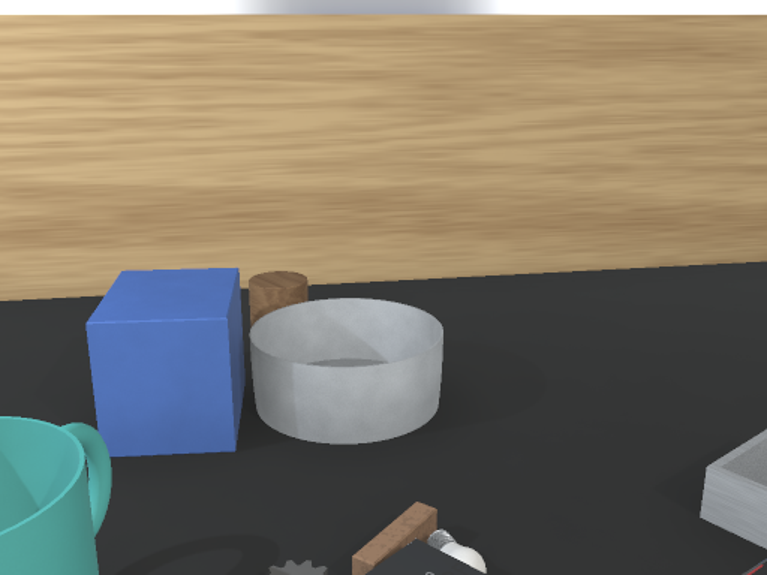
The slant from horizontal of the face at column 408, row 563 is 0°.
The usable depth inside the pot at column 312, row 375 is 0.046 meters.
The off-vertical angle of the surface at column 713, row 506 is 0°.
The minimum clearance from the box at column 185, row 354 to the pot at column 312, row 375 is 0.007 meters.
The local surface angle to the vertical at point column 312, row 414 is 3°.
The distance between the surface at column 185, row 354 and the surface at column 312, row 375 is 0.074 meters.
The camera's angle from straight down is 72°.
